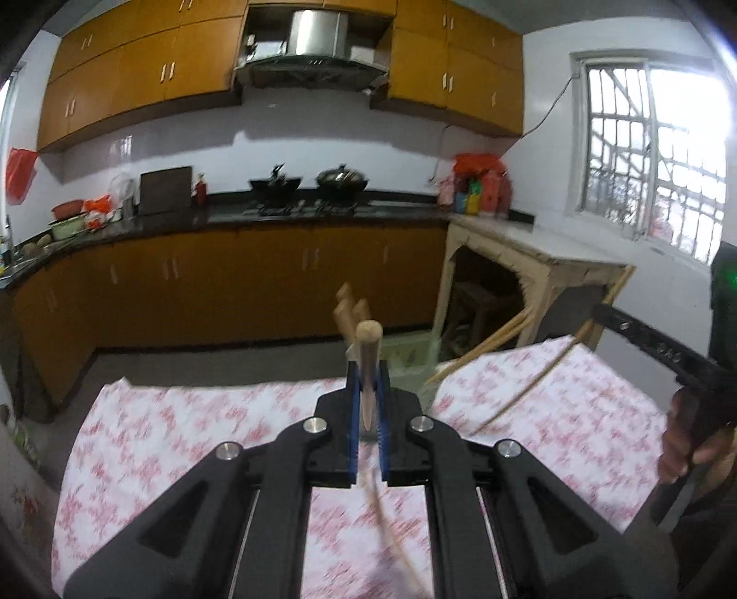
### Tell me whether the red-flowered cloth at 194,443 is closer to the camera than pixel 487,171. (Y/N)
Y

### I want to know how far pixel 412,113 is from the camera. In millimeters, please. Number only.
1699

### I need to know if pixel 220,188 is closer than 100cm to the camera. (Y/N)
N

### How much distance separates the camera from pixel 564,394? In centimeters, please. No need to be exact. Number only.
50

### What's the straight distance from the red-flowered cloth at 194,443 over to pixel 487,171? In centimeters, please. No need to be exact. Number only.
222

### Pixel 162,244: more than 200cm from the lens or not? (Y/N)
N

